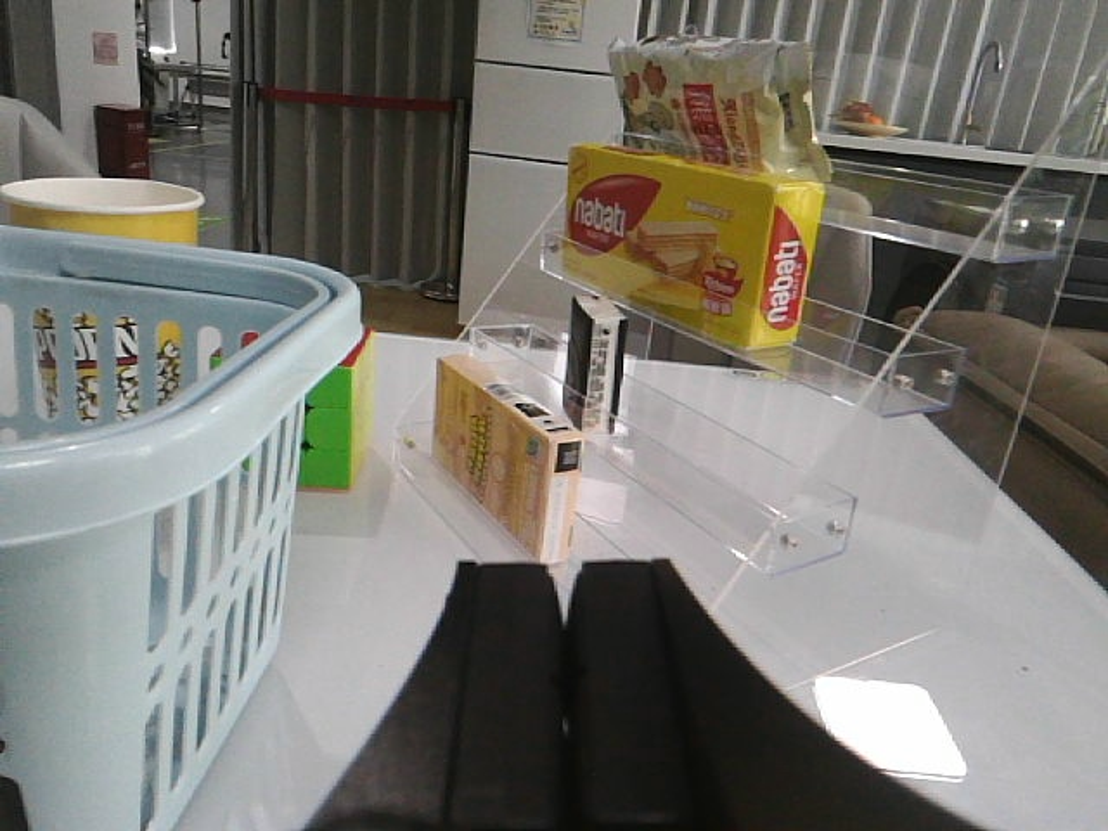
[request] Determine the physical width of the yellow box at column 702, row 243. Roughly is fine.
[reply] Approximately 4 inches
[request] What's the camera depth reading for the yellow box at column 702, row 243? Roughly is fine.
[reply] Approximately 19 inches
